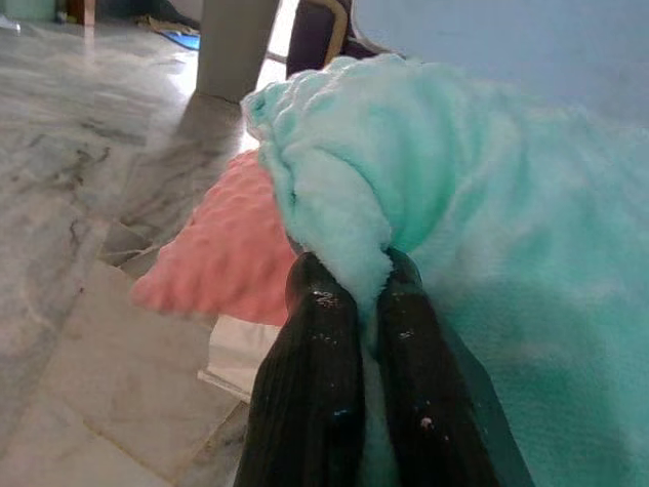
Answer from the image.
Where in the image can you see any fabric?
(350, 252)
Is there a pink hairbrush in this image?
no
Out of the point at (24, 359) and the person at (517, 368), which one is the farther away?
not in view
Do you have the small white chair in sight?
no
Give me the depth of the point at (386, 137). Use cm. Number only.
10.9
